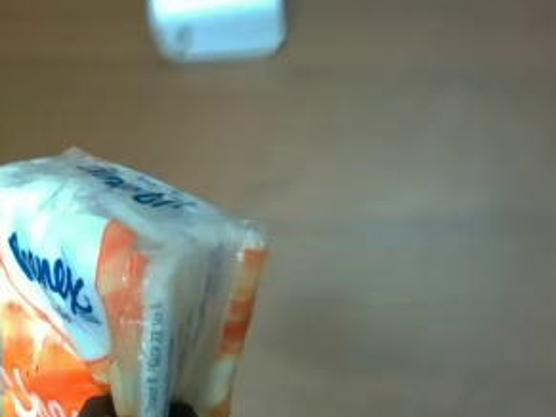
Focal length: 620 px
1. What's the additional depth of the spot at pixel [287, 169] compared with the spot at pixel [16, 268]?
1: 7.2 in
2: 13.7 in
2
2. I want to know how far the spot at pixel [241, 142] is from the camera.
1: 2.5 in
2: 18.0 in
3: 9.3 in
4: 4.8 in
2
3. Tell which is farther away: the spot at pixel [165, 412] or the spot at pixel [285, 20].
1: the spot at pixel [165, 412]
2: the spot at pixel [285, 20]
2
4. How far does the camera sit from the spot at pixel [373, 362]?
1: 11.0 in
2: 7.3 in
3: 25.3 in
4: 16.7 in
4
